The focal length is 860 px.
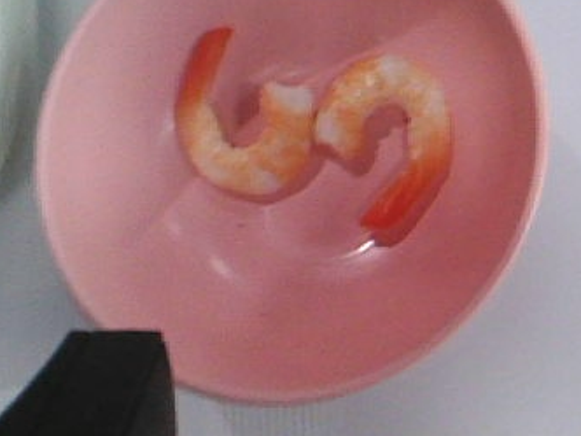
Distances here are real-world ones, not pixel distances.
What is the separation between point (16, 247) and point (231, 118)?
85 millimetres

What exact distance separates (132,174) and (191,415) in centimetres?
7.8

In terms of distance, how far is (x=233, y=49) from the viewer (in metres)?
0.265

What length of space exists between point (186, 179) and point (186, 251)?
0.077ft

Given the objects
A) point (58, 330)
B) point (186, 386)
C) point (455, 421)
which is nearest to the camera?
point (186, 386)

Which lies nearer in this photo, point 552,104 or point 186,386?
point 186,386

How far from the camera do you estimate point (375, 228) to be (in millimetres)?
263

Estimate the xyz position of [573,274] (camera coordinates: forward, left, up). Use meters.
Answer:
(0.258, -0.086, -0.017)

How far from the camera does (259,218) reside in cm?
27.4

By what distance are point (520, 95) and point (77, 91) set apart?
0.119 meters

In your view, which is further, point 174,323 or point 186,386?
point 174,323

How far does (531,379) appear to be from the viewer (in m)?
0.255

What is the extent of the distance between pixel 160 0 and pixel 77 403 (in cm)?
17.7

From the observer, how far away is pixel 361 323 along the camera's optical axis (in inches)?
9.46

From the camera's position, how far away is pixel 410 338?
0.696ft

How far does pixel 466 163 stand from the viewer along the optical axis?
0.244 meters

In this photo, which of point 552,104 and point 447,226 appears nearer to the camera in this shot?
point 447,226

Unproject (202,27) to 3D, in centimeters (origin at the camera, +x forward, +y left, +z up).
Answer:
(25.7, 2.6, 5.7)

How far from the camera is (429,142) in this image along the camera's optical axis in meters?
0.252

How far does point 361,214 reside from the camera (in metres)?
0.267

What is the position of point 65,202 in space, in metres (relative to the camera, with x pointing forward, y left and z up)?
(0.234, 0.059, 0.004)

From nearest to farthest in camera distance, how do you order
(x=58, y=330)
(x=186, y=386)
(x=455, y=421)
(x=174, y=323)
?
(x=186, y=386), (x=174, y=323), (x=455, y=421), (x=58, y=330)
